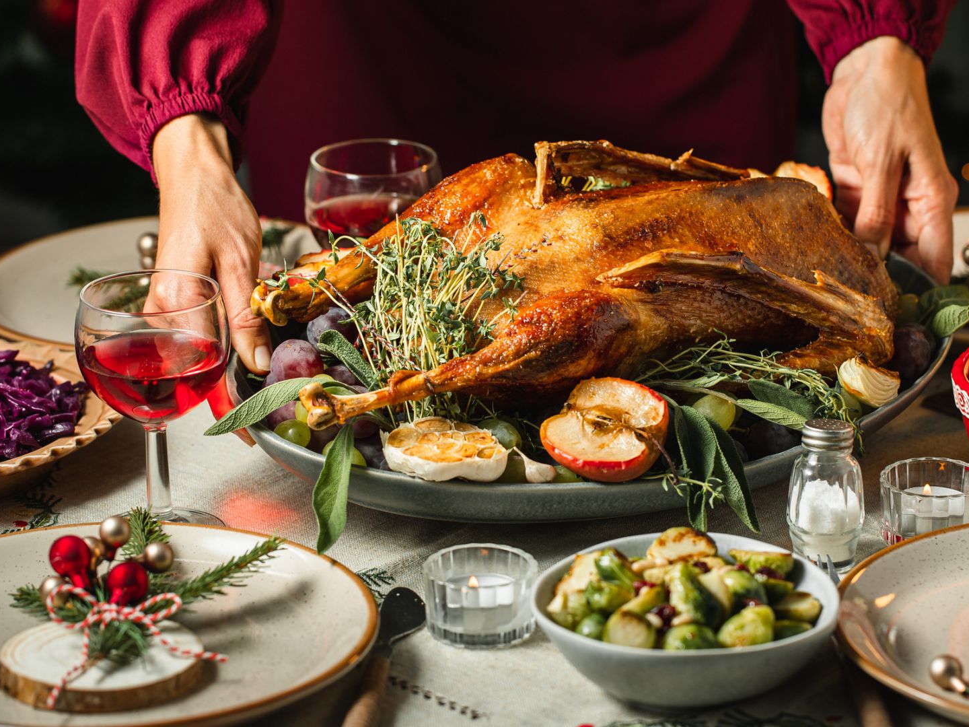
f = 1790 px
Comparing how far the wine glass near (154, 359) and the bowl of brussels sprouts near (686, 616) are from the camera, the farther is the wine glass.
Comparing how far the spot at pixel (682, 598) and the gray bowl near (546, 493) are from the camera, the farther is the gray bowl near (546, 493).
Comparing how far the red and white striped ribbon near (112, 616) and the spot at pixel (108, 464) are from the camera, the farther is the spot at pixel (108, 464).
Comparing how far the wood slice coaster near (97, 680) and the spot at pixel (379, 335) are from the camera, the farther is the spot at pixel (379, 335).
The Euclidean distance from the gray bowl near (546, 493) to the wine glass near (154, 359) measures twenty-four centimetres.
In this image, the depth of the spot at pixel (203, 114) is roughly one hundred thirty-two centimetres.
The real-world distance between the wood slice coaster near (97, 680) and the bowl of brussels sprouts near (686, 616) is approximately twenty-nine centimetres.
